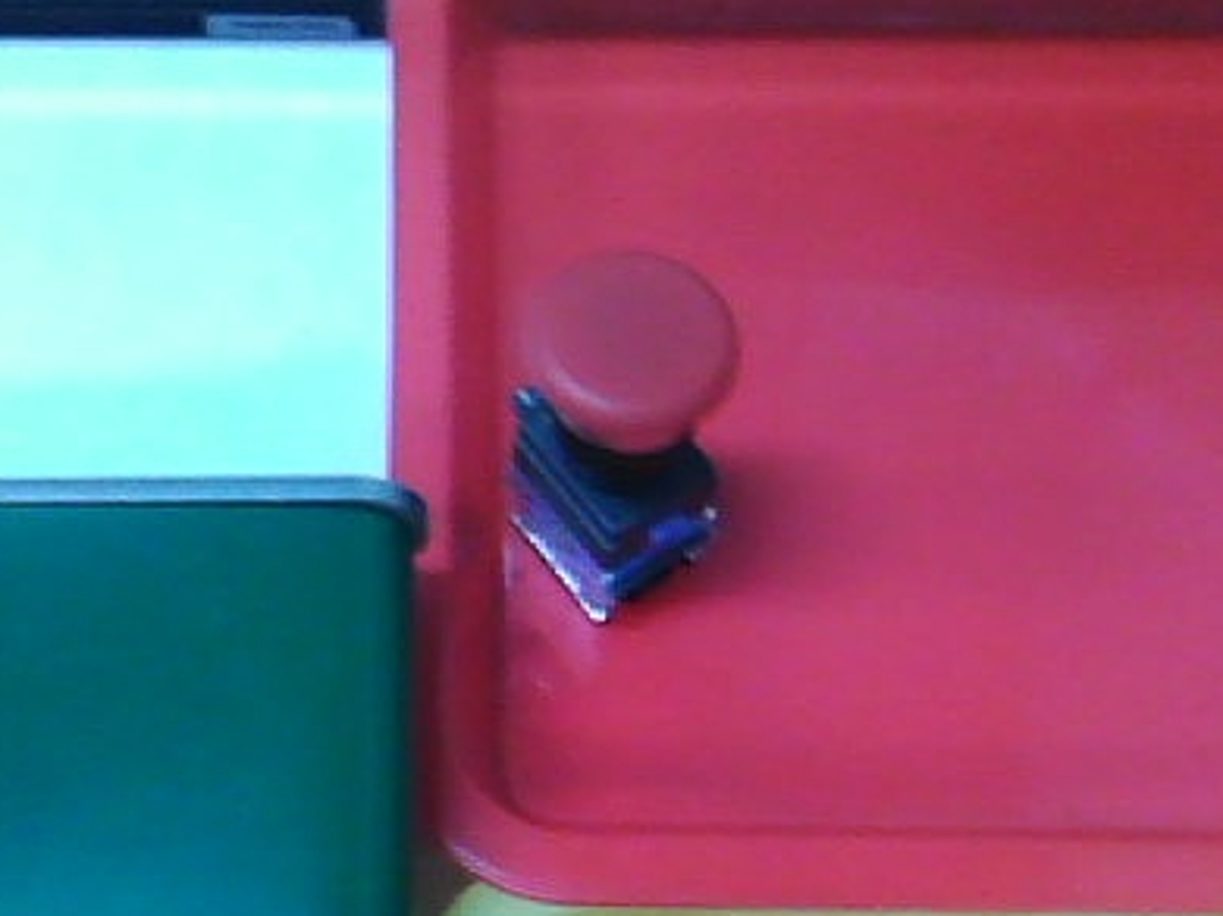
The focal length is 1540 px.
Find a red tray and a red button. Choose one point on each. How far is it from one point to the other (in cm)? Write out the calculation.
Red tray: pixel (1083, 610), depth ≈ 33.6 cm
Red button: pixel (628, 343), depth ≈ 27.1 cm
Difference across the image ≈ 11.4 cm
Depth difference = 33.6 - 27.1 = 6.5 cm
Straight-line distance = √(difference across the image² + depth difference²) = √(11.4² + 6.5²) = 13.1 cm
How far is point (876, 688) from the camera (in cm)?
32.7
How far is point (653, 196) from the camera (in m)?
0.382
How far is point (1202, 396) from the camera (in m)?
0.358
